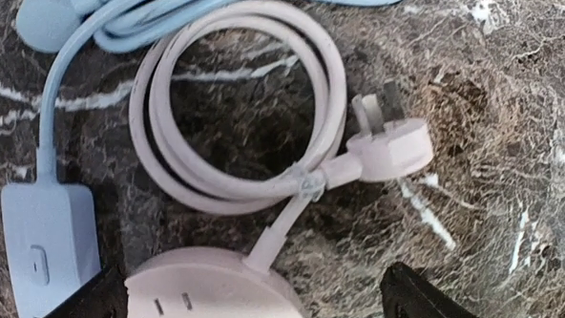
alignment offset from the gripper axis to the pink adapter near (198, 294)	left 2.3 centimetres / down 2.5 centimetres
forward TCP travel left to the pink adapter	1.4 centimetres
